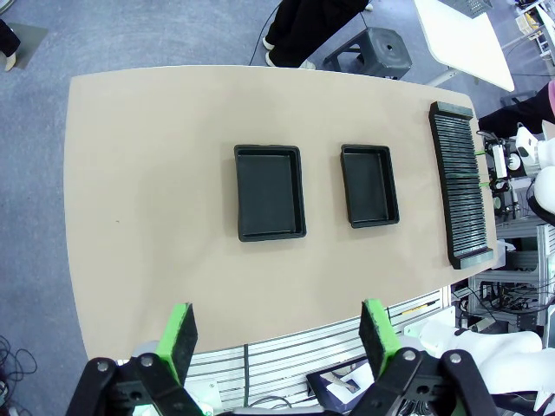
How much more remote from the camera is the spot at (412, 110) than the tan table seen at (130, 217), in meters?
The extra depth of the spot at (412, 110) over the tan table seen at (130, 217) is 0.245 metres.
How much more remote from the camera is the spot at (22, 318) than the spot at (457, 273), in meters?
The extra depth of the spot at (22, 318) over the spot at (457, 273) is 0.290 metres.
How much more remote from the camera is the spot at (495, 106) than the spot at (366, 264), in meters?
The extra depth of the spot at (495, 106) over the spot at (366, 264) is 1.641 metres.
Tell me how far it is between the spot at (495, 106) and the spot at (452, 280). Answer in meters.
The spot at (495, 106) and the spot at (452, 280) are 2.517 metres apart.
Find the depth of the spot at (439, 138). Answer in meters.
The distance from the camera to the spot at (439, 138) comes out to 0.795 metres.
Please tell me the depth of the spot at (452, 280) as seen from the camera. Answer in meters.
The camera sees the spot at (452, 280) at a depth of 0.795 metres.
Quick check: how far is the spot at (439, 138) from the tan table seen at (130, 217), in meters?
The tan table seen at (130, 217) lies at a distance from the spot at (439, 138) of about 0.812 metres.
